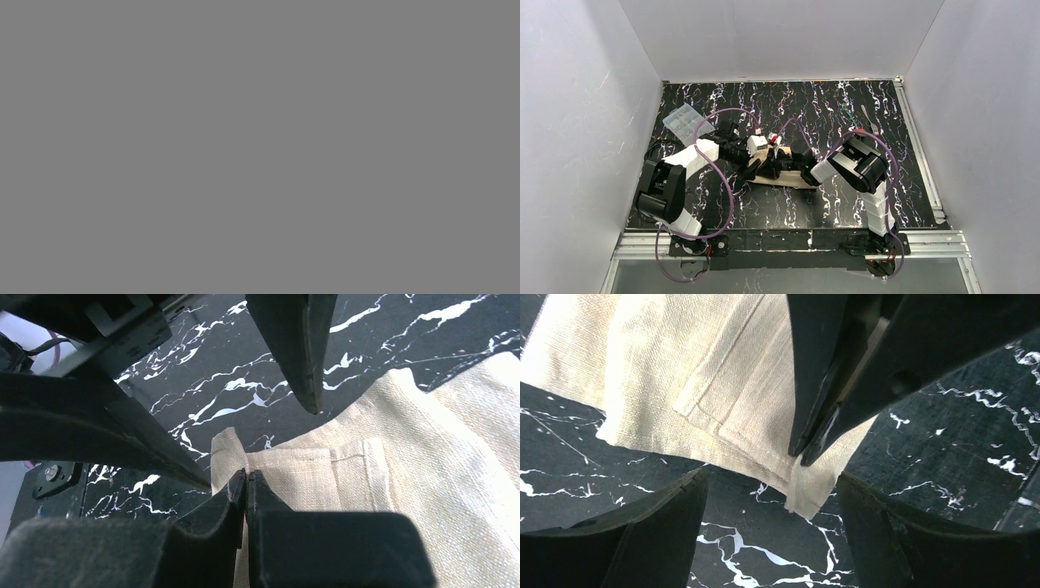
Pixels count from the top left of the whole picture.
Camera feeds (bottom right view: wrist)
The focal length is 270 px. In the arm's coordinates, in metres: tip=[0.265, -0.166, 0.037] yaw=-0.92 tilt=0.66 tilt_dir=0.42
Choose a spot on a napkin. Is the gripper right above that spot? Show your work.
Napkin: at (673, 387)
Going straight down, the gripper lands at: (768, 469)
Gap right in the picture ≈ -0.051 m
Gap up in the picture ≈ 0.048 m
Picture right, in the arm's axes = (cos(yaw), sin(yaw)) = (cos(-0.92), sin(-0.92)) = (0.606, -0.796)
Picture up, in the arm's axes = (-sin(yaw), cos(yaw)) = (0.796, 0.606)
Move = gap right × picture right + gap up × picture up = -0.051 × (0.606, -0.796) + 0.048 × (0.796, 0.606) = (0.007, 0.070) m
New position = tip + move = (0.265, -0.166) + (0.007, 0.070) = (0.272, -0.096) m
Length of the move = √(0.007² + 0.070²) = 0.070 m
Lined up (within 0.02 m)? 0.070 ≥ 0.02, so no
